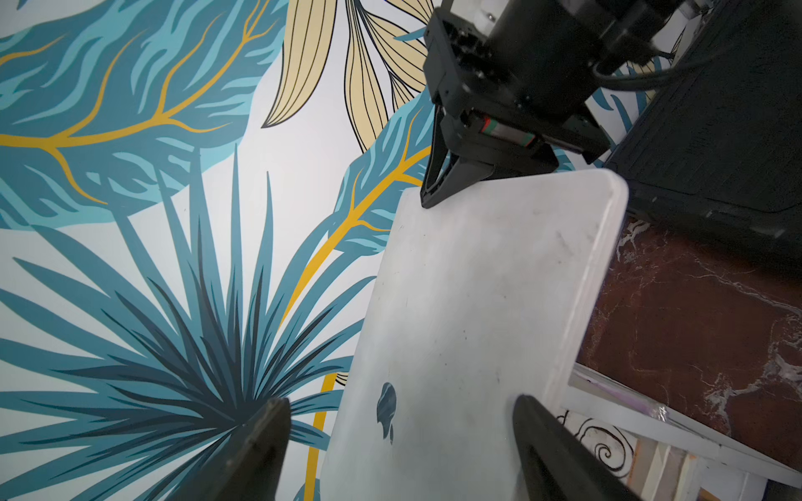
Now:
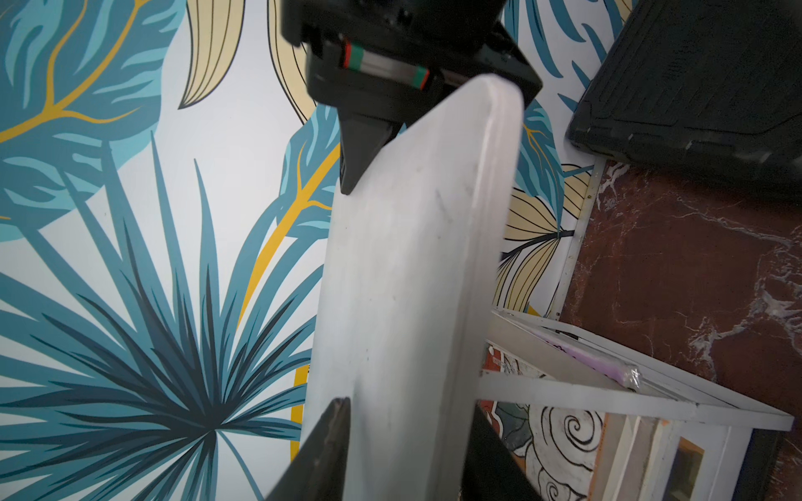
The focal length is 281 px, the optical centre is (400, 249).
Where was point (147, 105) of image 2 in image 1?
[236, 121]
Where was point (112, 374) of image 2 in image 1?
[162, 356]
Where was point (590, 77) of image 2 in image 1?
[616, 141]
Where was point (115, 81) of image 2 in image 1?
[215, 99]
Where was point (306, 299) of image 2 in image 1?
[345, 308]
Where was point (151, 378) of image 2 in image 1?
[195, 365]
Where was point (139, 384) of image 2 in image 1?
[184, 369]
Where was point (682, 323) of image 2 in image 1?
[698, 377]
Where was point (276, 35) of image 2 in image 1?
[351, 80]
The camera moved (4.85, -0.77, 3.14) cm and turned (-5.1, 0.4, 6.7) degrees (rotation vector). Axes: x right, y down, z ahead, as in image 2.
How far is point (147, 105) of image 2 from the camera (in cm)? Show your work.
Same point in image 1: (236, 121)
Lens distortion: small, but non-square pixels can throw off triangulation
Estimated depth ~ 29.8 cm
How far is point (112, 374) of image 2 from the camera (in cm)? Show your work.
Same point in image 1: (162, 356)
Lens distortion: small
Without the rotation = (162, 356) rotated by (5.1, -0.4, -6.7) degrees = (179, 355)
Disparity in x = 179 - 112 = 67 px
Pixels from centre = 179 - 400 = -221 px
Depth = (focal length * move right - pixels from centre * move ahead) / disparity = (281 * 4.85 - (-221) * 3.14) / 67 = (1362.85 - (-693.94)) / 67 = 2056.79 / 67 = 30.7 cm
